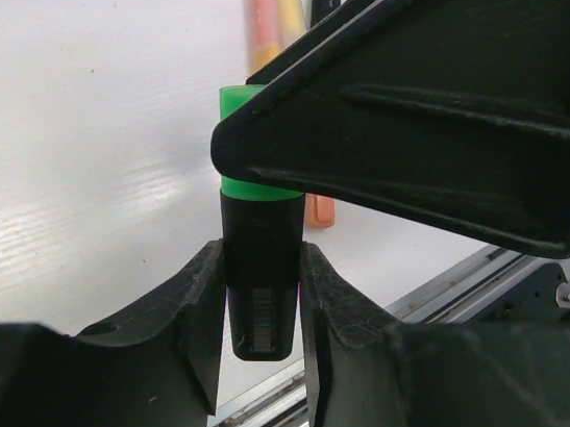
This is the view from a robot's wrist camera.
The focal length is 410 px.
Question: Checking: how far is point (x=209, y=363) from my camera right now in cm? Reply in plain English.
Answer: Point (x=209, y=363) sits 9.9 centimetres from the camera.

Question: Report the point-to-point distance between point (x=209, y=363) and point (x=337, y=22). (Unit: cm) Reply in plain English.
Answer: The real-world distance between point (x=209, y=363) and point (x=337, y=22) is approximately 11.4 centimetres.

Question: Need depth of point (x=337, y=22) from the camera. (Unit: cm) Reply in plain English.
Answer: In this image, the depth of point (x=337, y=22) is roughly 13.6 centimetres.

